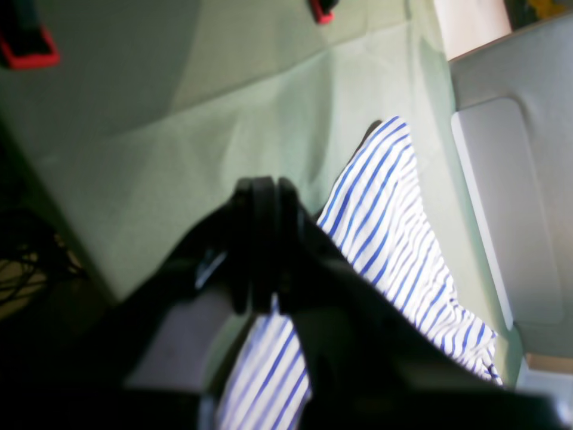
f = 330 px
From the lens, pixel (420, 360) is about 0.057 m away.
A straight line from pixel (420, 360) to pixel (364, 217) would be 0.382 m long.
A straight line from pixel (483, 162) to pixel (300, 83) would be 0.574 m long.
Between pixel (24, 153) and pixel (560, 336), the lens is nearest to pixel (24, 153).
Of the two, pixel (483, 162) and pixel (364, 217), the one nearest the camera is pixel (364, 217).
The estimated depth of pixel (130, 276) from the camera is 0.217 m.
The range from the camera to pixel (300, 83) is 0.380 m.
